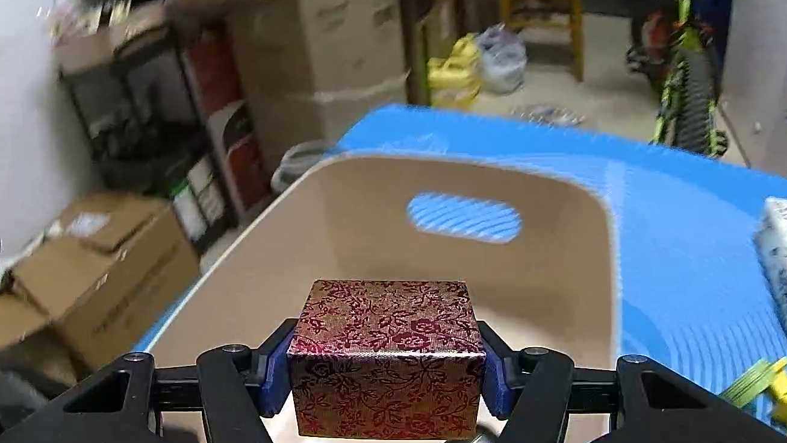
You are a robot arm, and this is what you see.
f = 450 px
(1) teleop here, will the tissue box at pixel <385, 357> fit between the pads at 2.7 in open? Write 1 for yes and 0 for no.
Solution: 1
